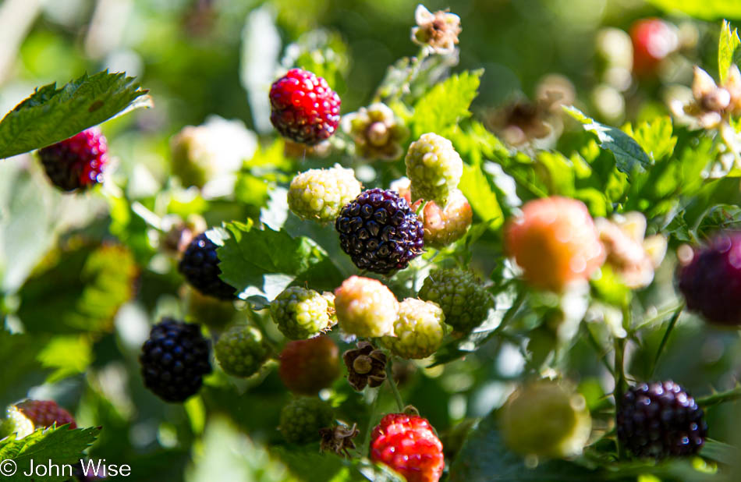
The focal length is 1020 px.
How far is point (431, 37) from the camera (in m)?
0.203
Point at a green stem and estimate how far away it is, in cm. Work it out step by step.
Pixel: (621, 372)
Edge pixels: (618, 456), (624, 306)
Size in the image = √((624 - 618)² + (456 - 306)²) = 150 px
Physical size ≈ 2.6 cm
Distance from the camera = focal length · physical size / size in the image = 1020 · 2.6 / 150 = 17.7 cm
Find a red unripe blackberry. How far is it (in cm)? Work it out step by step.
Pixel: (554, 242)
Edge pixels: (514, 217), (596, 268)
Size in the image = √((596 - 514)² + (268 - 217)²) = 97 px
Physical size ≈ 1.4 cm
Distance from the camera = focal length · physical size / size in the image = 1020 · 1.4 / 97 = 14.7 cm
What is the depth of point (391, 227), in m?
0.173
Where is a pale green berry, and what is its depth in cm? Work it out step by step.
Pixel: (322, 193)
Edge pixels: (288, 204), (358, 181)
Size in the image = √((358 - 288)² + (204 - 181)²) = 74 px
Physical size ≈ 1.3 cm
Distance from the camera = focal length · physical size / size in the image = 1020 · 1.3 / 74 = 17.9 cm
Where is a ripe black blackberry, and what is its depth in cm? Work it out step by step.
Pixel: (661, 421)
Edge pixels: (618, 410), (707, 433)
Size in the image = √((707 - 618)² + (433 - 410)²) = 92 px
Physical size ≈ 1.5 cm
Distance from the camera = focal length · physical size / size in the image = 1020 · 1.5 / 92 = 16.6 cm
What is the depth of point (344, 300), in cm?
16.6
